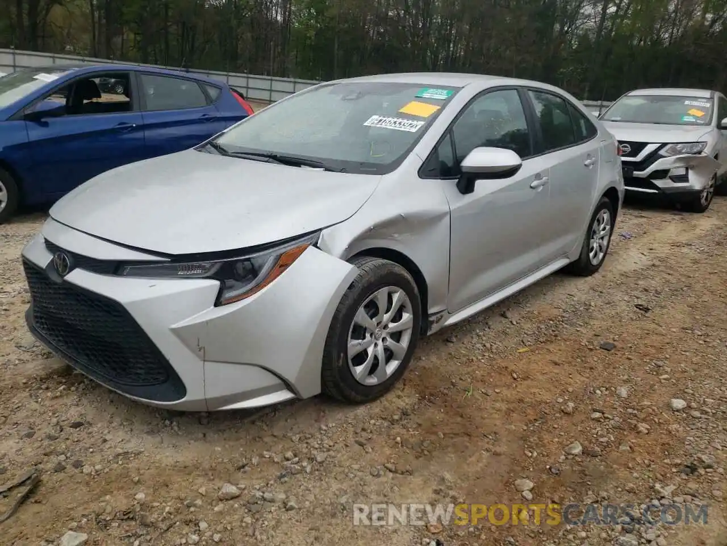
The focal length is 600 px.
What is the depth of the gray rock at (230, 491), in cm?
221.9
